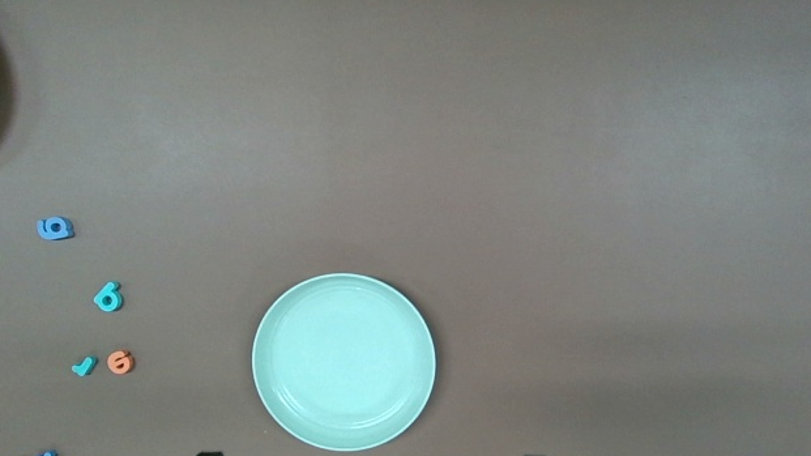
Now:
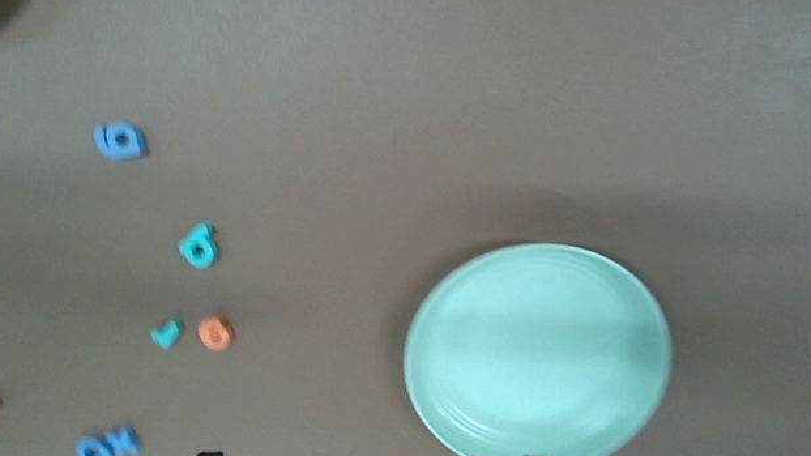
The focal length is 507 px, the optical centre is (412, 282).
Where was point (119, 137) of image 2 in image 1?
[54, 226]
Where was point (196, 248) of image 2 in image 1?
[106, 299]
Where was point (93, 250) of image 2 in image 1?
[31, 306]
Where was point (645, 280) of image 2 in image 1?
[416, 298]
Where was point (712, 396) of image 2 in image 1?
[482, 381]
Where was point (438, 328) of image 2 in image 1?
[277, 344]
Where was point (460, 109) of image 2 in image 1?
[277, 194]
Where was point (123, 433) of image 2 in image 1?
[46, 454]
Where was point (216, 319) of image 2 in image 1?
[120, 351]
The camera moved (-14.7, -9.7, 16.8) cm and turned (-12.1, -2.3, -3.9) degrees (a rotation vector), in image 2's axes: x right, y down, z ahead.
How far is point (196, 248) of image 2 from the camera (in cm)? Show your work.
Match in image 1: (106, 299)
Lens distortion: small
With the camera's turn undone = (106, 299) rotated by (12.1, 2.3, 3.9) degrees = (131, 172)
Parallax in y = 172 - 248 = -76 px
Pixels from centre = 172 - 282 = -110 px
Depth = (focal length * move down - pixels from centre * move ahead) / parallax = (507 * (-9.7) - (-110) * 16.8) / (-76) = (-4917.9 - (-1848)) / (-76) = -3069.9 / (-76) = 40.4 cm
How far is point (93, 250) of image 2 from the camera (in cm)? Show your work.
Match in image 1: (31, 306)
Lens distortion: small
With the camera's turn undone = (31, 306) rotated by (12.1, 2.3, 3.9) degrees = (59, 174)
Parallax in y = 174 - 250 = -76 px
Pixels from centre = 174 - 282 = -108 px
Depth = (focal length * move down - pixels from centre * move ahead) / parallax = (507 * (-9.7) - (-108) * 16.8) / (-76) = (-4917.9 - (-1814.4)) / (-76) = -3103.5 / (-76) = 40.8 cm
